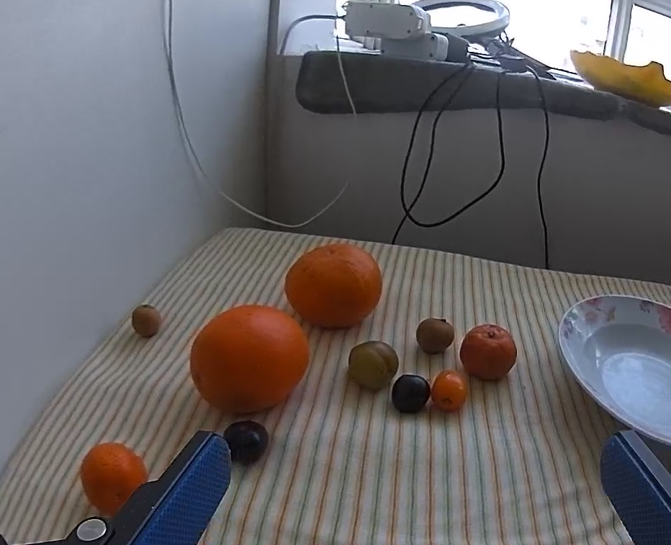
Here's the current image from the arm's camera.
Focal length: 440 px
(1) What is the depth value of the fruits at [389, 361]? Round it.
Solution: ~28 cm
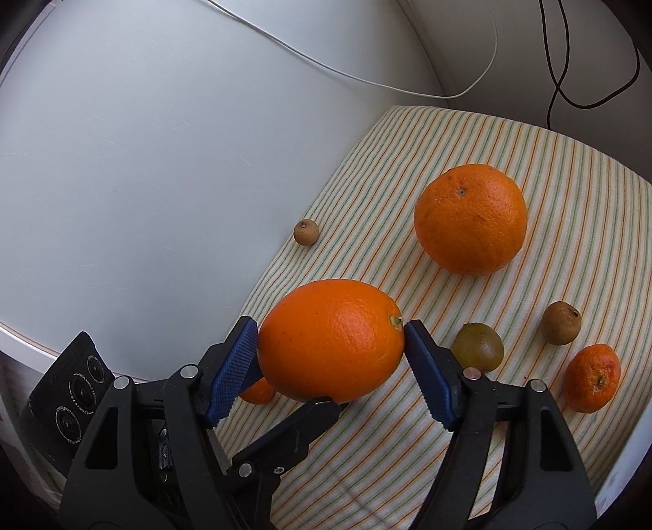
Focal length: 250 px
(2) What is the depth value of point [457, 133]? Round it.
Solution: ~19 cm
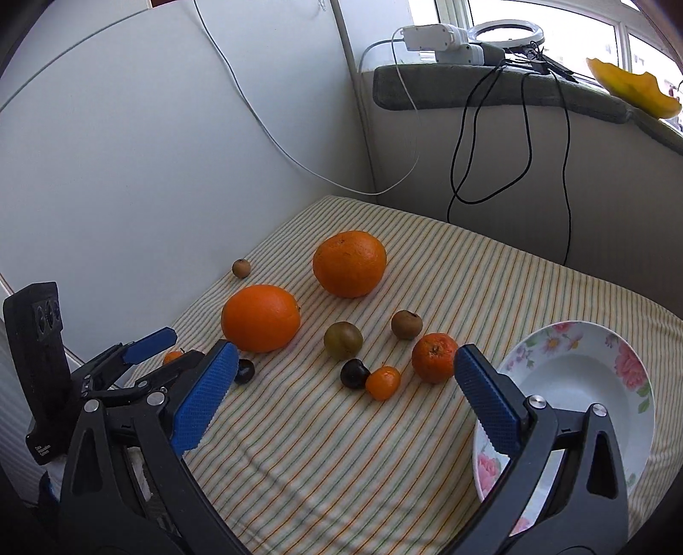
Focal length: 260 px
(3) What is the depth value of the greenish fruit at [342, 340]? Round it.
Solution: ~21 cm
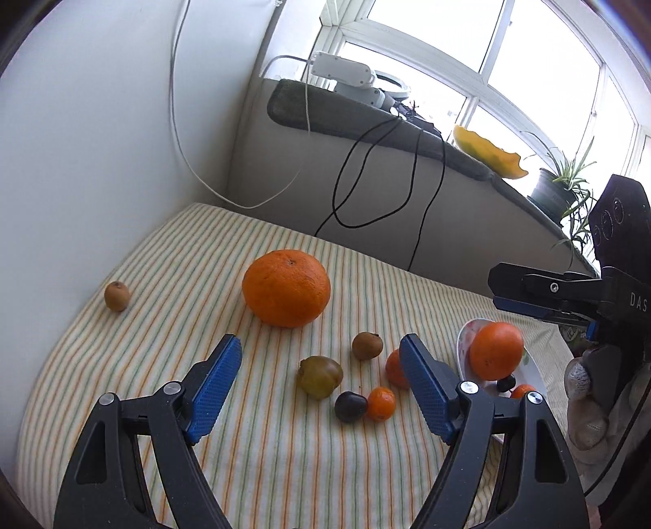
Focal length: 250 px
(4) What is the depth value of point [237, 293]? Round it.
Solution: ~23 cm
